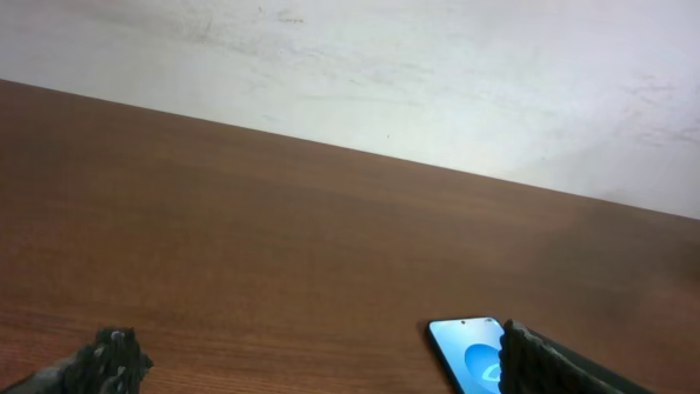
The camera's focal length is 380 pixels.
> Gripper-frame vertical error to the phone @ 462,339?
The up/down offset of the phone @ 462,339 from the tool axis, in the tool frame, is 16.6 cm down.
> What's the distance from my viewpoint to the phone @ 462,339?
From the lens, the phone @ 462,339 is about 32.3 cm away.
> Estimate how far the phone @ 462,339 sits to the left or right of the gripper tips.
For the fingers to line up with the phone @ 462,339, the hand should shift 11.8 cm to the right.
